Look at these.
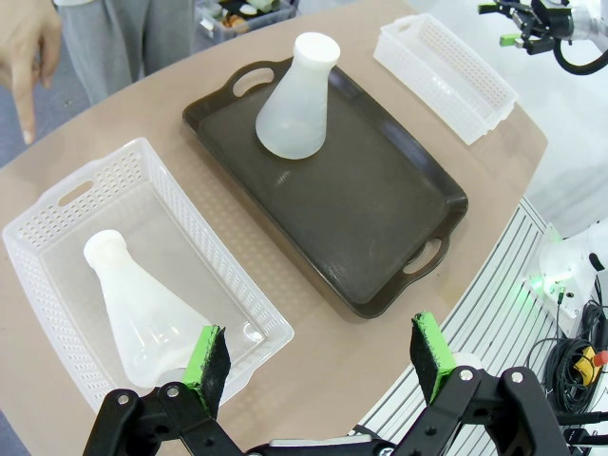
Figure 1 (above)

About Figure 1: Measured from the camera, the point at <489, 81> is 647 mm away.
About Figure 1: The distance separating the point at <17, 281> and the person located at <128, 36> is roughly 631 mm.
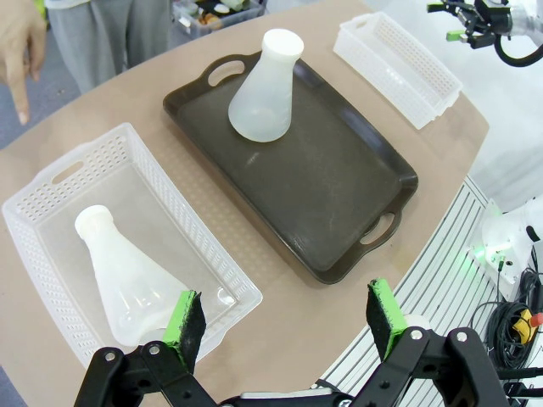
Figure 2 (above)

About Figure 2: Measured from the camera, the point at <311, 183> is 485 mm away.
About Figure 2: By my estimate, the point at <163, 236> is 402 mm from the camera.
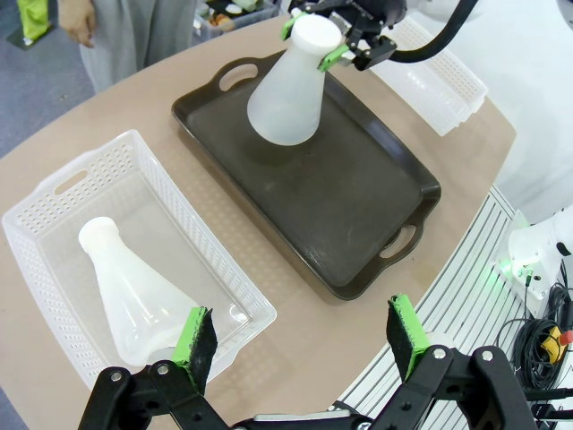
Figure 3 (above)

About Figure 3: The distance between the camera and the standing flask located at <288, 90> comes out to 374 mm.
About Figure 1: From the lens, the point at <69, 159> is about 410 mm away.
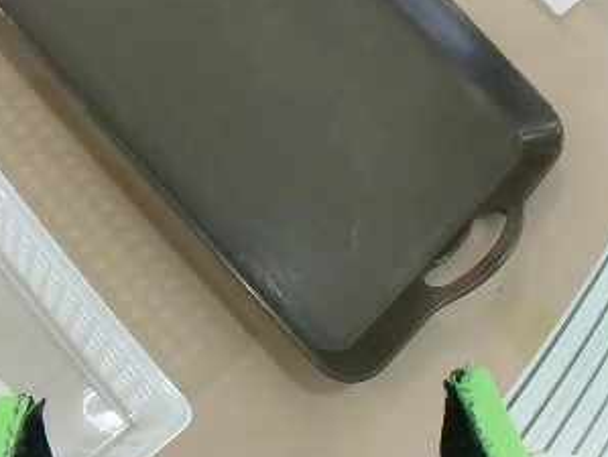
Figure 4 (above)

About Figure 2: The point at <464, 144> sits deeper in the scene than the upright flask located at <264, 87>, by 252 mm.
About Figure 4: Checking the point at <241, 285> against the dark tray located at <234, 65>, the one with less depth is the point at <241, 285>.
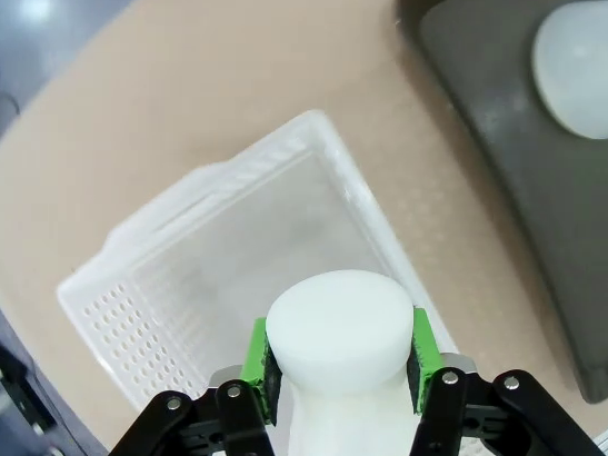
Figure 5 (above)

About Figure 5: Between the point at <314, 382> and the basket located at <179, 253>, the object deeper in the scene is the basket located at <179, 253>.
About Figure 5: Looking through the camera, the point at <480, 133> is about 263 mm away.
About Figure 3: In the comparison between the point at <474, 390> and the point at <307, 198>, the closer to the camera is the point at <474, 390>.
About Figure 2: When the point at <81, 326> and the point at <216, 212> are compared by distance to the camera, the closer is the point at <81, 326>.
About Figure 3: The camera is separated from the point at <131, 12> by 647 mm.
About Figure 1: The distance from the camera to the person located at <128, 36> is 662 mm.
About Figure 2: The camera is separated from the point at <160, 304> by 299 mm.
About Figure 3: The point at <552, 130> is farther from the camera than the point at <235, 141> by 572 mm.
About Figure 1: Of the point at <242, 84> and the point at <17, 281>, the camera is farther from the point at <242, 84>.
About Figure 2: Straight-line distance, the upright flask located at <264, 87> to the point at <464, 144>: 549 mm.
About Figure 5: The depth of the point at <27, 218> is 312 mm.
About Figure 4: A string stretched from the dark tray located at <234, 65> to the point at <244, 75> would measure 10 mm.
